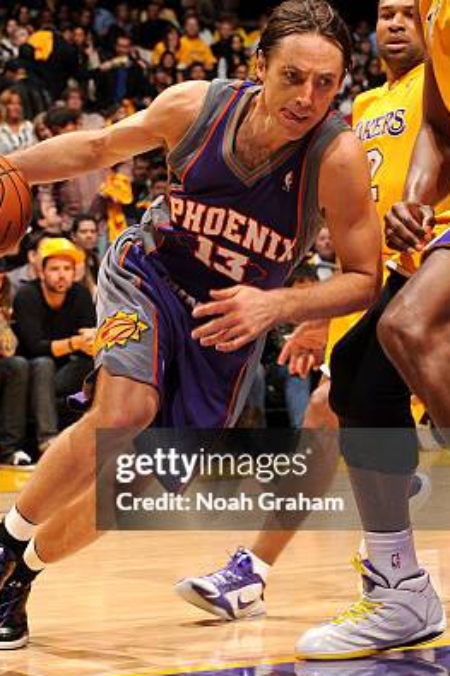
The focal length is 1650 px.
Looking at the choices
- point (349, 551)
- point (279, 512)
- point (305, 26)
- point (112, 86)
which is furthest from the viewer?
point (112, 86)

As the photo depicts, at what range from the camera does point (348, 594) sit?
5.60m

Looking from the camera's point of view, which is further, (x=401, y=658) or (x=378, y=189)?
(x=378, y=189)

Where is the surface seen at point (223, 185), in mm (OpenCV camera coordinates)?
(-5, -416, 4502)

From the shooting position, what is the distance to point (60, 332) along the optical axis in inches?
384

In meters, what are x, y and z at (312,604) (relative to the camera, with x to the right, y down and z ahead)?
(0.28, 0.87, 5.43)

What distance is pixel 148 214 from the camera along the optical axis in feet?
15.6

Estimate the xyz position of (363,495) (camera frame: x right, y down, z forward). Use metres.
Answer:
(0.37, 0.42, 4.48)

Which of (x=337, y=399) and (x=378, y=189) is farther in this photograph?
(x=378, y=189)

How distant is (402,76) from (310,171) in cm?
164

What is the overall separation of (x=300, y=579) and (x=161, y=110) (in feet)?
7.11

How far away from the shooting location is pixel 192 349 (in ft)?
15.1

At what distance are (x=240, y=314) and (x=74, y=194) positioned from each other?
343 inches

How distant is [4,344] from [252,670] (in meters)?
5.40

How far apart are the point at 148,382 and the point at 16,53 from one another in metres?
11.8

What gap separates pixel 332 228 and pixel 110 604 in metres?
1.70

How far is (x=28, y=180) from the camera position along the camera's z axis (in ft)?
14.6

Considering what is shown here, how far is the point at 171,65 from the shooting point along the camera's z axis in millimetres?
16456

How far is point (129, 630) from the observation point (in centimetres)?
498

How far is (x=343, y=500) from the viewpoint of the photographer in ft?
28.7

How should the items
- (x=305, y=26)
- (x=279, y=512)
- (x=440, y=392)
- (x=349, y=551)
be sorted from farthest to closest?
(x=349, y=551) → (x=279, y=512) → (x=305, y=26) → (x=440, y=392)

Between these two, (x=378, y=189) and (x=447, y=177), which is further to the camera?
(x=378, y=189)

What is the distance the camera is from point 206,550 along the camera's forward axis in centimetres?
666
